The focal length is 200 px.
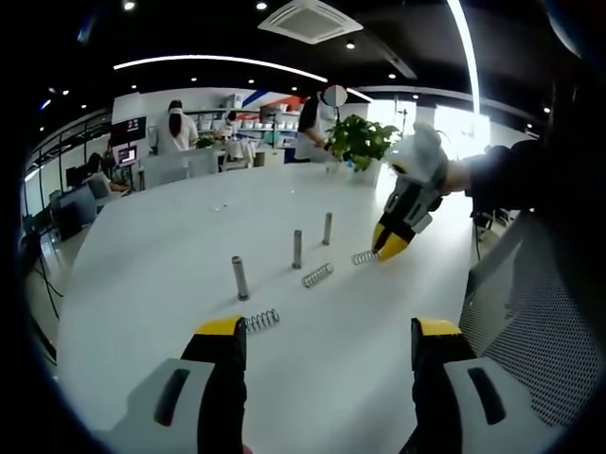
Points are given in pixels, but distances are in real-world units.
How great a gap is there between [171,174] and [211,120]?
11.188 feet

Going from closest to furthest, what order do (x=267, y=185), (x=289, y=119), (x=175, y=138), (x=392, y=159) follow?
(x=392, y=159) → (x=267, y=185) → (x=175, y=138) → (x=289, y=119)

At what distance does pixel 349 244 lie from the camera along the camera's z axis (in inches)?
15.05

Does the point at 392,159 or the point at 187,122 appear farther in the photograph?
the point at 187,122

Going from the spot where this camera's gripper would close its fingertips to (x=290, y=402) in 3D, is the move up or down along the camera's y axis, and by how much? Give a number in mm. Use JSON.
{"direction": "down", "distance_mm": 84}

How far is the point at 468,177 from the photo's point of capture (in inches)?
9.62

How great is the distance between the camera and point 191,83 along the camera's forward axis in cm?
253.2

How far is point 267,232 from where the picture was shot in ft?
1.32

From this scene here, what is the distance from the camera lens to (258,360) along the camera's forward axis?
0.16 meters

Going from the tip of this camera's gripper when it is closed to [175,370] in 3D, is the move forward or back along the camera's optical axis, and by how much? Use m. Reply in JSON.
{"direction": "back", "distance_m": 0.068}

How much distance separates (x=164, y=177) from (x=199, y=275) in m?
0.94

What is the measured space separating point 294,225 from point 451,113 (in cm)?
451.4

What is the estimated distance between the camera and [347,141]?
82.8 centimetres

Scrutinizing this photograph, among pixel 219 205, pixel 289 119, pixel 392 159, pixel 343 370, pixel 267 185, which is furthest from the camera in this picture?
pixel 289 119

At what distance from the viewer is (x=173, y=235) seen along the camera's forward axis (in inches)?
13.84

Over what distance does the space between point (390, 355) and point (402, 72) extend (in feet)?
14.50

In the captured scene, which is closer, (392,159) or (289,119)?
(392,159)

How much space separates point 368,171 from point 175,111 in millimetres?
2042

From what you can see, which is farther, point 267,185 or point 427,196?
point 267,185

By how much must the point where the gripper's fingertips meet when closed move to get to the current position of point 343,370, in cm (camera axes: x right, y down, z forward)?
(1.9, 7.2, 4.1)

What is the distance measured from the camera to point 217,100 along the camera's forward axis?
10.305 feet

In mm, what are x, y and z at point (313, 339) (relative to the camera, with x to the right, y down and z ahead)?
(-6, 112, 190)

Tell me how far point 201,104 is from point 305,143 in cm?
331.4

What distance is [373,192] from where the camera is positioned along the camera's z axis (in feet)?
2.59

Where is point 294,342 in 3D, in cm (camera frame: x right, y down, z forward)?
(-2.6, 11.3, 18.3)

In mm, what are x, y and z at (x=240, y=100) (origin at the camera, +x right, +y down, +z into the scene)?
(-1726, -2903, 3437)

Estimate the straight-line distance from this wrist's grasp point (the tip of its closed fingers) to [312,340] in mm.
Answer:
91
